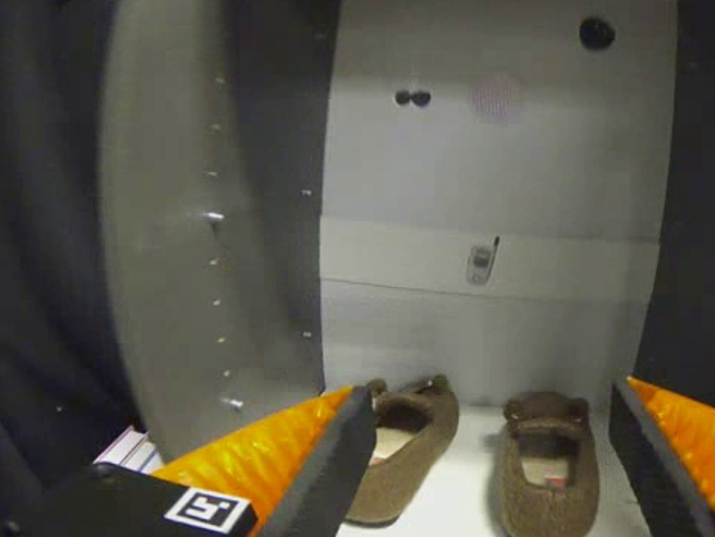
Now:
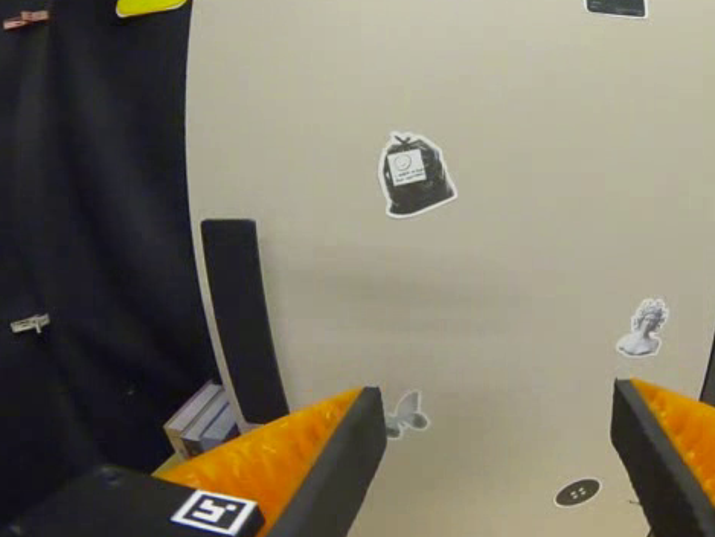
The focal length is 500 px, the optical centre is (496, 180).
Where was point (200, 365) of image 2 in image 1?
[116, 383]
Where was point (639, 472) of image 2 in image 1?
on the gripper
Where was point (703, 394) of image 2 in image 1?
out of view
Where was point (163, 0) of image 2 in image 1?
out of view
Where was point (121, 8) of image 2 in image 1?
out of view
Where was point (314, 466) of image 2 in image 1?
on the gripper
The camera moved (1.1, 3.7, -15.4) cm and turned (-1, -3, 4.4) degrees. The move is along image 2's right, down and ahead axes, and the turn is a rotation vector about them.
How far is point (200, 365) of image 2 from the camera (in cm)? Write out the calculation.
Match in image 1: (116, 383)
Lens distortion: too large to triangulate
Depth: about 78.8 cm
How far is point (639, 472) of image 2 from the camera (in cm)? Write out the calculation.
Match in image 1: it moves with the camera, so can't triangulate
Depth: about 10.7 cm
